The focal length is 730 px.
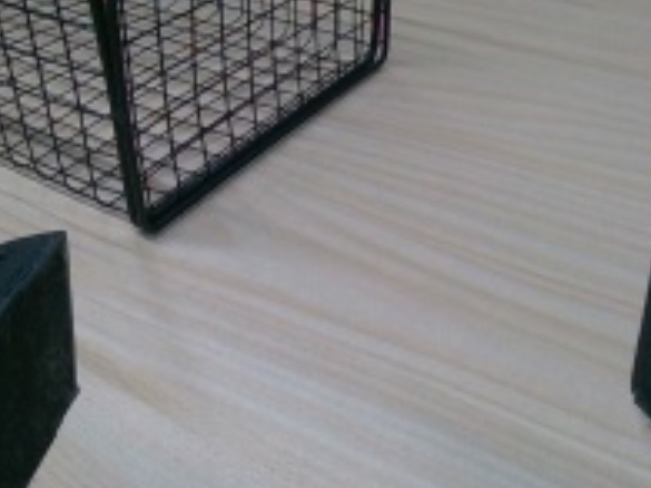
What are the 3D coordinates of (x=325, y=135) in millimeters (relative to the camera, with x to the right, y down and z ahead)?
(0, -39, 260)

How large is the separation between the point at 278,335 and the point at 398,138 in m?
0.104

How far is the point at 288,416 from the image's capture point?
0.541 ft

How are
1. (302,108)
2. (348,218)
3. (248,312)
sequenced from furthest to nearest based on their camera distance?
(302,108), (348,218), (248,312)

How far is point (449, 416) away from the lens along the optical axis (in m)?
0.167

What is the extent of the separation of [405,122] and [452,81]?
0.127 ft

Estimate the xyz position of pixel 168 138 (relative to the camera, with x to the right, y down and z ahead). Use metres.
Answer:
(-0.052, -0.035, 0.236)

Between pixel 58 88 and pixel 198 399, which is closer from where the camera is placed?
pixel 198 399

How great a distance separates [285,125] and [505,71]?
10.3cm

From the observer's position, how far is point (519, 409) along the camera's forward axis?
6.64 inches

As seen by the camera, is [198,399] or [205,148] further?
[205,148]

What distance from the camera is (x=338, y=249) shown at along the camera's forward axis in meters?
0.211

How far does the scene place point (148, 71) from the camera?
29.4 cm

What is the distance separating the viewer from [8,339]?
0.215 feet

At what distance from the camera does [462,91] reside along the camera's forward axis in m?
0.290

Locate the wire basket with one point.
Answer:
[128,31]

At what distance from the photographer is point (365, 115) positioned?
272mm

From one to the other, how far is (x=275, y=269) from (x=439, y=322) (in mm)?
47
